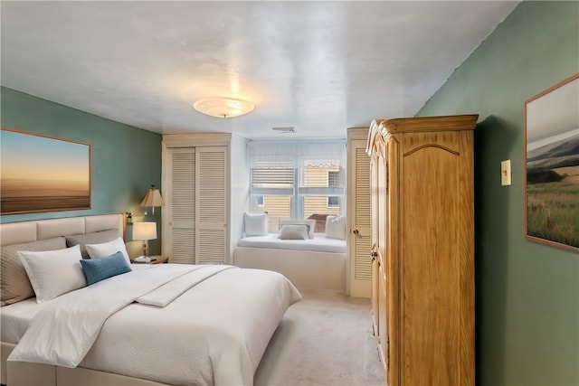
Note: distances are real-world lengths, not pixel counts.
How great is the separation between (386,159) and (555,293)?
3.40 ft

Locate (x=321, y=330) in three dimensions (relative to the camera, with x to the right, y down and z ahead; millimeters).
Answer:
(340, 1455, 3209)

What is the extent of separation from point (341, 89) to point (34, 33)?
2.06m

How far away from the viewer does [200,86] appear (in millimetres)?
2523

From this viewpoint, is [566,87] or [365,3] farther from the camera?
[365,3]

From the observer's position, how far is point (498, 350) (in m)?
1.55

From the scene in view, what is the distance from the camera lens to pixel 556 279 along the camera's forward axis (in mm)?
1147

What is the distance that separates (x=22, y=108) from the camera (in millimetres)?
2738

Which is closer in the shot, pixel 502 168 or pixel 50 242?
pixel 502 168

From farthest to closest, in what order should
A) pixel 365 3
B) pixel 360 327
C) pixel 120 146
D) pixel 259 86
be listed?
1. pixel 120 146
2. pixel 360 327
3. pixel 259 86
4. pixel 365 3

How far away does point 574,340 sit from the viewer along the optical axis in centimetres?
106

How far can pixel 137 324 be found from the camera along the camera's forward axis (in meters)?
2.03

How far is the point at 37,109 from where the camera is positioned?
9.44 feet

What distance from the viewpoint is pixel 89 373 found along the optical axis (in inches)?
80.1

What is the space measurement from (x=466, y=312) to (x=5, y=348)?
3134mm

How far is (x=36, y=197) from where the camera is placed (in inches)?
112

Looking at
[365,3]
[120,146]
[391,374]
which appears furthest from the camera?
[120,146]

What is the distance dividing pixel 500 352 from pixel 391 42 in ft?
5.78

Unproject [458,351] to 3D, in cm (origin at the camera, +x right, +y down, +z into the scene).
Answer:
(96, 91, 173)

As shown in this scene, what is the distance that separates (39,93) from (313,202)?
12.4ft

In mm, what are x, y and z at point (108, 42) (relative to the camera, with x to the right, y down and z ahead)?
(-1074, -889, 1795)

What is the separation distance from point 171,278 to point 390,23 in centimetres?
267
